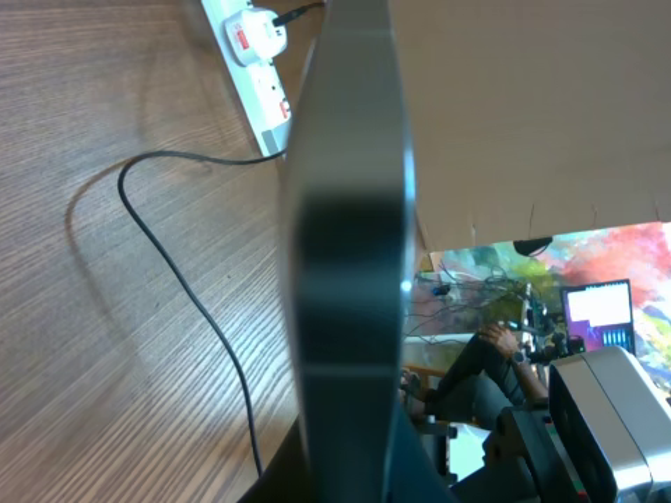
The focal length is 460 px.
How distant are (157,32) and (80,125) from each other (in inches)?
5.07

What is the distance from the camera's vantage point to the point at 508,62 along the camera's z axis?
0.72 metres

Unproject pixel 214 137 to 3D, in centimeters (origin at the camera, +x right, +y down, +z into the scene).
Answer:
(-12.2, -11.6, 46.6)

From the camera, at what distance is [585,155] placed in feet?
2.44

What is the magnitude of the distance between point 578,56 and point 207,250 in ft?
2.04

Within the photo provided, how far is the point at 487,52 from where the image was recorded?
722 mm

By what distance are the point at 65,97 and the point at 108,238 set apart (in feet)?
0.35

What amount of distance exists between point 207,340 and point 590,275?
7.299 feet

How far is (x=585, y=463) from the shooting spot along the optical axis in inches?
5.98

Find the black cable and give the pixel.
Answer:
(178, 274)

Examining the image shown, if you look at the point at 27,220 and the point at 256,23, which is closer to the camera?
the point at 27,220

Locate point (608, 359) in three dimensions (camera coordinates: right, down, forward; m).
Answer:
(0.089, 0.035, 0.142)

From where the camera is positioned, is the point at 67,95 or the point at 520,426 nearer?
the point at 520,426

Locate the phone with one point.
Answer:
(352, 210)

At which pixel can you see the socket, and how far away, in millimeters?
(267, 91), 511 millimeters

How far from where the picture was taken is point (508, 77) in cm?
72.9

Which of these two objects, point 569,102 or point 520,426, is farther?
point 569,102

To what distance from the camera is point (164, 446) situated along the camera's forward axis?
14.84 inches

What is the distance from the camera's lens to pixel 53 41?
335 mm

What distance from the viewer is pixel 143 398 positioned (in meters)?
0.37
